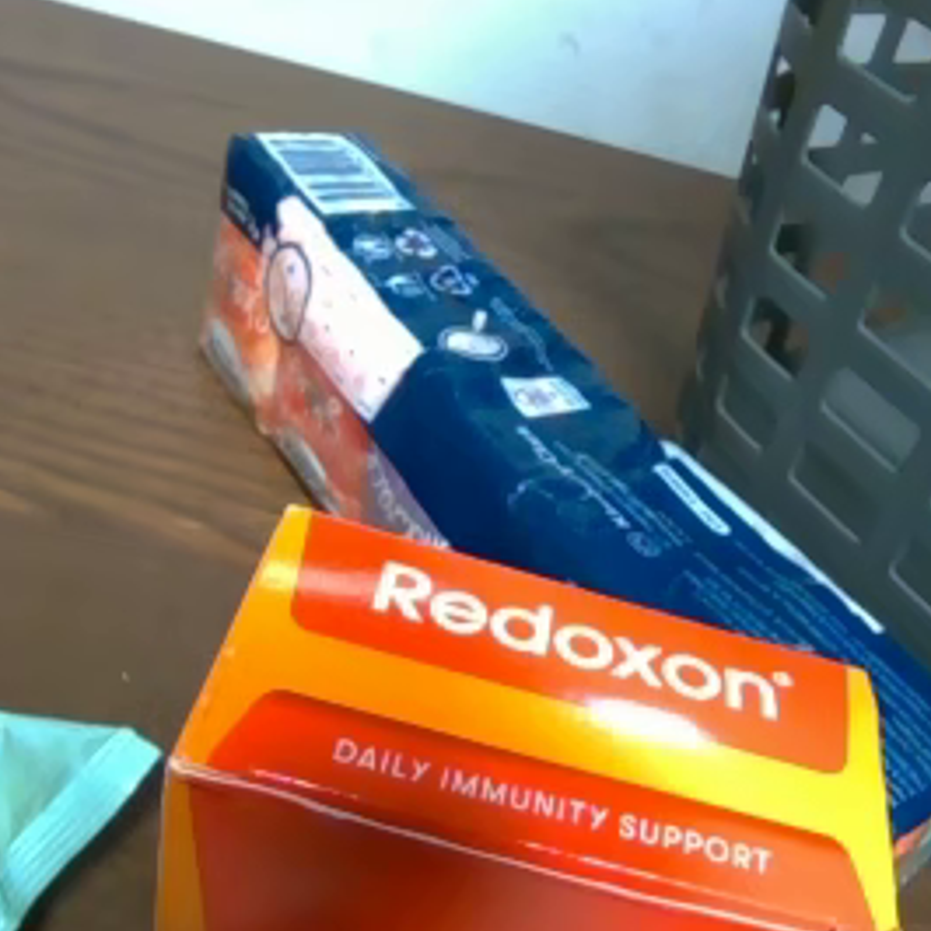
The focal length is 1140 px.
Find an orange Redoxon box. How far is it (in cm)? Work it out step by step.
Location: (530, 841)
Edges: (164, 865), (893, 913)
Size in pixels = sqrt((893 - 164)**2 + (913 - 865)**2) = 731 px
Physical size ~ 6.9 cm
Distance from the camera = focal length * physical size / size in pixels = 1140 * 6.9 / 731 = 10.8 cm
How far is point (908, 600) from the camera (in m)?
0.266
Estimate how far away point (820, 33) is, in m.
0.239
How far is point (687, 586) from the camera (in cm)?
23.8
